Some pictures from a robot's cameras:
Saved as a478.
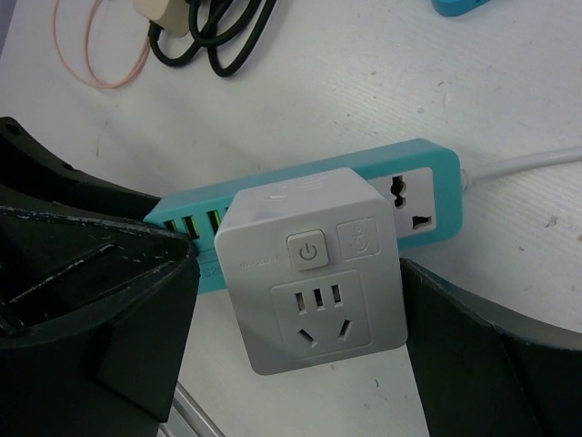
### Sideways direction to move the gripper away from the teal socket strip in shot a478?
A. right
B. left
A.

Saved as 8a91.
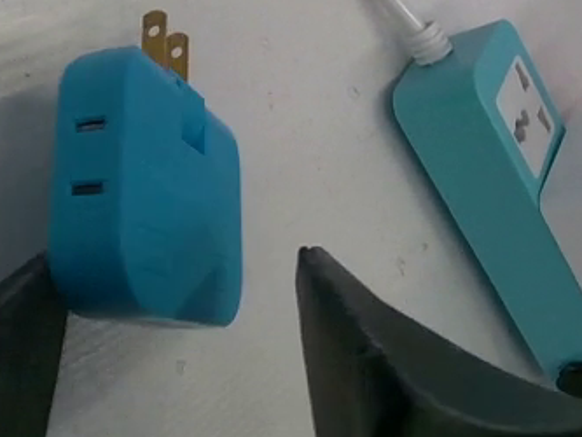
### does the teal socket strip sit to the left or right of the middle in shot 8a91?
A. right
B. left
A.

